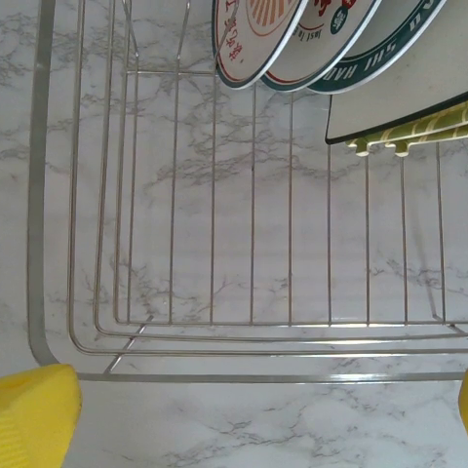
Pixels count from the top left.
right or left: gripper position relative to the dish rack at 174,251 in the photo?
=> right
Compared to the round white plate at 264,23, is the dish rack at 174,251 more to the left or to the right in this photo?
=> left
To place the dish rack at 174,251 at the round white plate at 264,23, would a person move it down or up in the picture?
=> up
